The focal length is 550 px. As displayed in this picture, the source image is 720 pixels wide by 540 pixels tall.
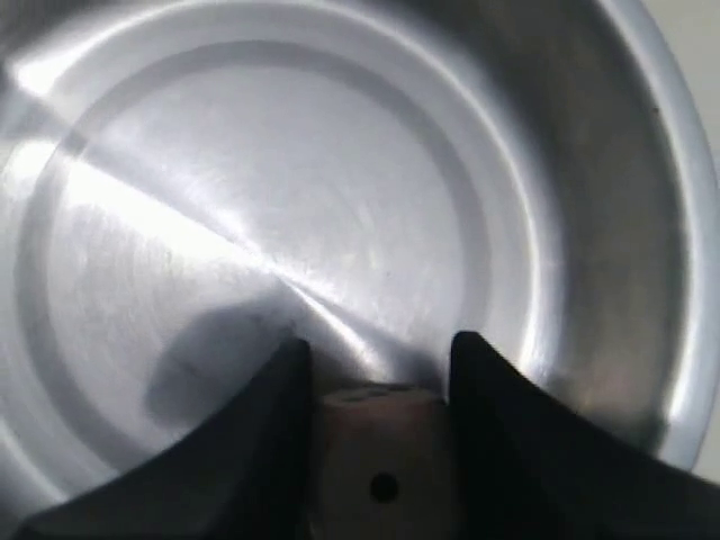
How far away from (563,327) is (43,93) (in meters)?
0.141

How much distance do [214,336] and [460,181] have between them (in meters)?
0.076

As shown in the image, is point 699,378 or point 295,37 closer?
point 699,378

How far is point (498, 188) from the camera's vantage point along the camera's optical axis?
0.488ft

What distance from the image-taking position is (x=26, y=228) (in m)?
0.137

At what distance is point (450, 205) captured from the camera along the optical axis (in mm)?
150

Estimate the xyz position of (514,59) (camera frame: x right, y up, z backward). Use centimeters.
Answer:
(3.7, 4.5, -13.3)

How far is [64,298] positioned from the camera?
0.136m

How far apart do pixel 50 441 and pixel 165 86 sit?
92 mm

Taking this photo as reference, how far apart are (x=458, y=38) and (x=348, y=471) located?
0.108 metres

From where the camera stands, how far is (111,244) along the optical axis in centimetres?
13.9

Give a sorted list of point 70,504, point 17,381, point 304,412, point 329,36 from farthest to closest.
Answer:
1. point 329,36
2. point 17,381
3. point 304,412
4. point 70,504

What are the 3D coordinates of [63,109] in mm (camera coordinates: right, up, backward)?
(-75, 35, -141)

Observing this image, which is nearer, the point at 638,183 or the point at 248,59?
the point at 638,183

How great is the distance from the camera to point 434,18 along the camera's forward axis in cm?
14.5

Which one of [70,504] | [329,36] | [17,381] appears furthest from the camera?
[329,36]

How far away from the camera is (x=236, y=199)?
5.70 inches

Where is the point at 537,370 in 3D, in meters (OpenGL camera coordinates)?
(0.044, -0.030, -0.137)

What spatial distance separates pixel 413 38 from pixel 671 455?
0.376 feet

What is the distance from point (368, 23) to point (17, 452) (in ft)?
0.451

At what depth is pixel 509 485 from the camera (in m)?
0.076

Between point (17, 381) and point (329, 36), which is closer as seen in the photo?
point (17, 381)

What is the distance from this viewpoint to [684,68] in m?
0.169
